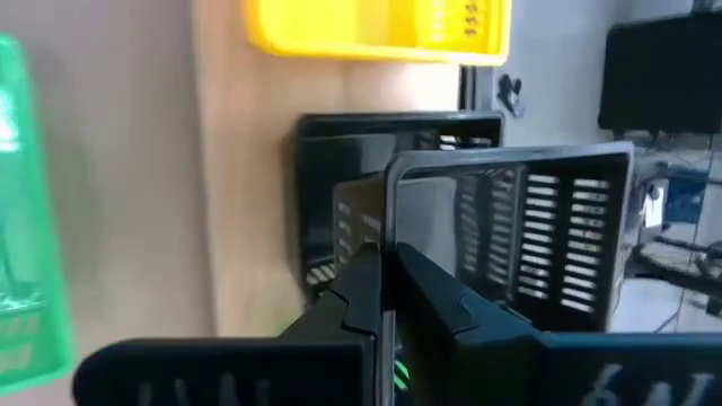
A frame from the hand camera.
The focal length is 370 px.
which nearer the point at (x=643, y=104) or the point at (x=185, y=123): The point at (x=185, y=123)
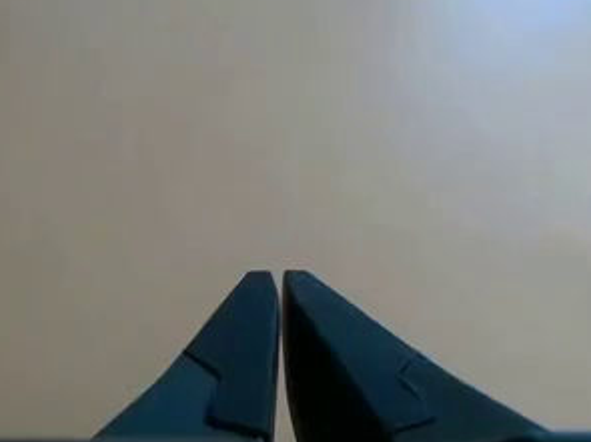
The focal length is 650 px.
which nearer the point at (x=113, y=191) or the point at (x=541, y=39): The point at (x=113, y=191)
